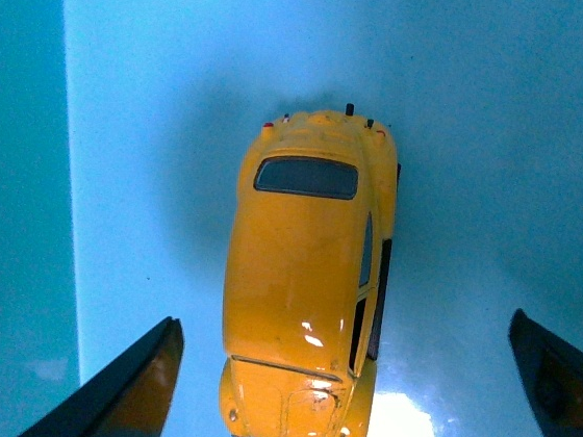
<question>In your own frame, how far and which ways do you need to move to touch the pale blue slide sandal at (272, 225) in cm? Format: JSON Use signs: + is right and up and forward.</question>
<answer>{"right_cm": null, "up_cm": null, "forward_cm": null}</answer>
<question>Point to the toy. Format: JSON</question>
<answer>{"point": [307, 290]}</answer>
